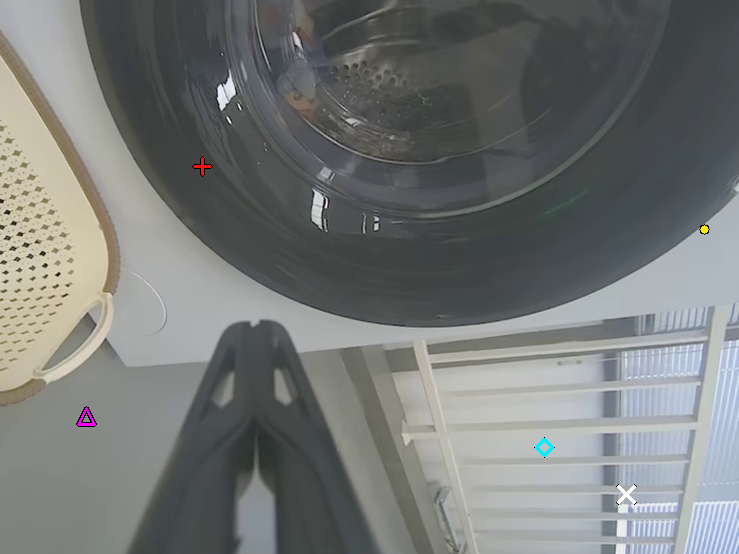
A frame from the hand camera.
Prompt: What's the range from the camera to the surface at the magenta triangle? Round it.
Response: approx. 55 centimetres

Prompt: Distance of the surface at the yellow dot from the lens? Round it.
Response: approx. 44 centimetres

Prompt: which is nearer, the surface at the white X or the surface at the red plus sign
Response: the surface at the red plus sign

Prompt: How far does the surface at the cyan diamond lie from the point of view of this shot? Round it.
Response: approx. 190 centimetres

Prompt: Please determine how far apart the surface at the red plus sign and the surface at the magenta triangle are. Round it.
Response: approx. 35 centimetres

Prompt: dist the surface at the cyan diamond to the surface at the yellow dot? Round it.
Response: approx. 161 centimetres

